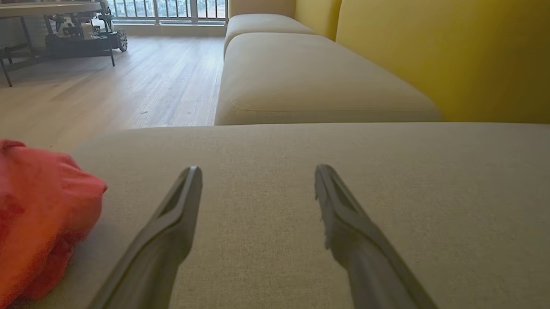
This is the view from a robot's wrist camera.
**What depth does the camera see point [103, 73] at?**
around 75.5 in

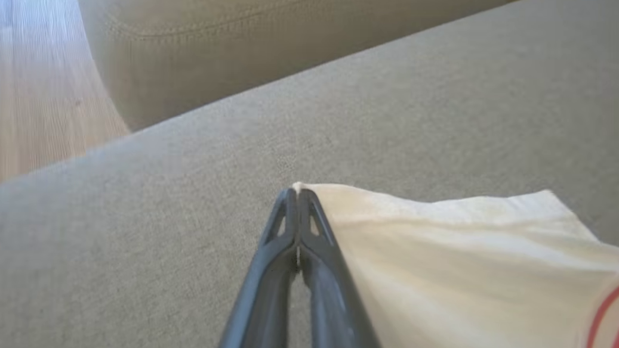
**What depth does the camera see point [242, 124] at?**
around 7.1 in

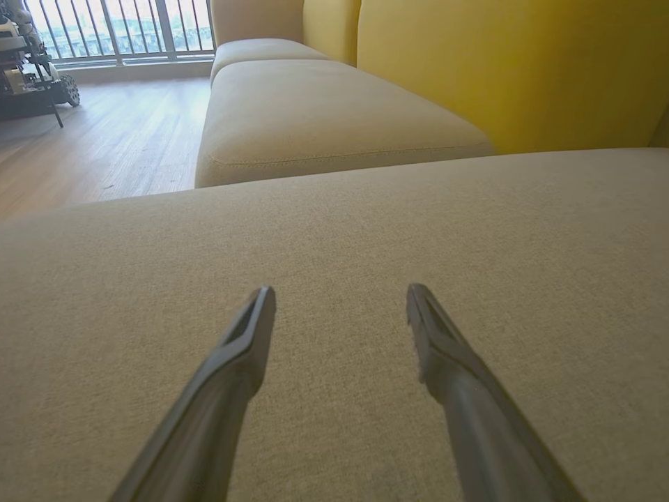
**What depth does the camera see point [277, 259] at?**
around 10.2 in

